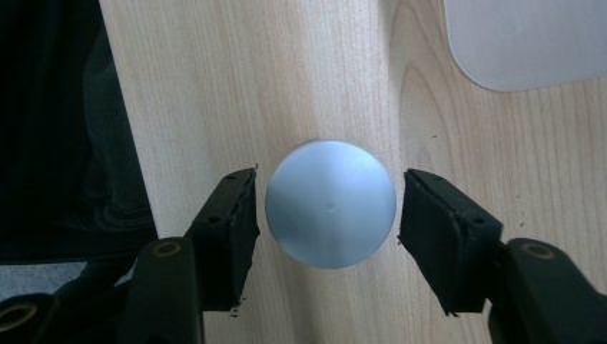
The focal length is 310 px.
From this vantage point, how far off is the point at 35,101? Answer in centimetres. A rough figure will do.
20cm
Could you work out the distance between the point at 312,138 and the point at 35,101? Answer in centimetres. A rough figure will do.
19cm
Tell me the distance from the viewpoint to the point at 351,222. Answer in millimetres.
95mm
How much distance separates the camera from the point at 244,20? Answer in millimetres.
138mm
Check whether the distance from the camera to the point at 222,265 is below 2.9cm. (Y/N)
N
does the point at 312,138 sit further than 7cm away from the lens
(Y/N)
Y
